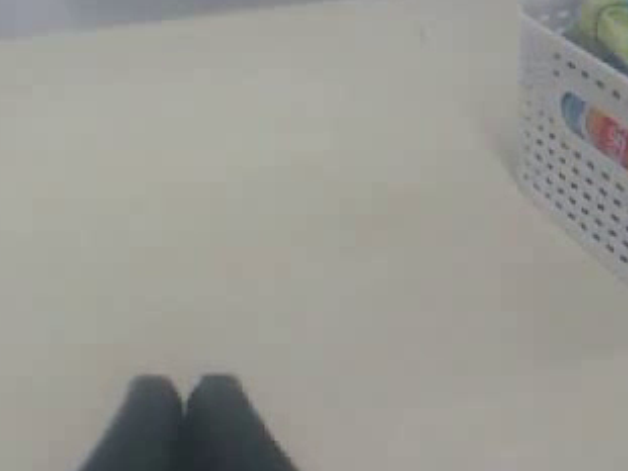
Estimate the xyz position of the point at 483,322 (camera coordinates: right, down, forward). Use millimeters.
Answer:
(67, 34, 411)

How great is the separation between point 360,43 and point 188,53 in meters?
0.108

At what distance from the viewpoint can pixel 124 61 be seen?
2.016 ft

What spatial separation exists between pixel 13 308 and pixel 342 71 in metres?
0.267

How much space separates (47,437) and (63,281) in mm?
91

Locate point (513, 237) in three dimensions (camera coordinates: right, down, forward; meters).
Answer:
(0.089, 0.001, 0.462)

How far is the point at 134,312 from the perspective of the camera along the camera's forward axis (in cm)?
41.6

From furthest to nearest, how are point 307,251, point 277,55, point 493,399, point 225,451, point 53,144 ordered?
point 277,55, point 53,144, point 307,251, point 493,399, point 225,451

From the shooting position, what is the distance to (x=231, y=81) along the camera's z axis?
591 millimetres

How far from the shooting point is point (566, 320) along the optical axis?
0.411 meters

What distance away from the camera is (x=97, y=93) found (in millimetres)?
579

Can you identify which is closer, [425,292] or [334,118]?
[425,292]

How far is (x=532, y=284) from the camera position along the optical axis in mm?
433

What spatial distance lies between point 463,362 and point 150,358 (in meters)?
0.122

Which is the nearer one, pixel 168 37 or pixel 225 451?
pixel 225 451

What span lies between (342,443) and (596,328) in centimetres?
11.7

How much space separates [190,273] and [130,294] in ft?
0.095

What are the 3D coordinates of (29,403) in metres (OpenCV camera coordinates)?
(-0.109, 0.064, 0.373)

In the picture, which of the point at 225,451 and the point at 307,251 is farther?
the point at 307,251

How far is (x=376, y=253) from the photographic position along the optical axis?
1.482 ft

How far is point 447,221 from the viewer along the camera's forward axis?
473 millimetres

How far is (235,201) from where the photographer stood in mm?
486

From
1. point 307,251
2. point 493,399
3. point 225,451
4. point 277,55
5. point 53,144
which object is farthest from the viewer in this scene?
point 277,55
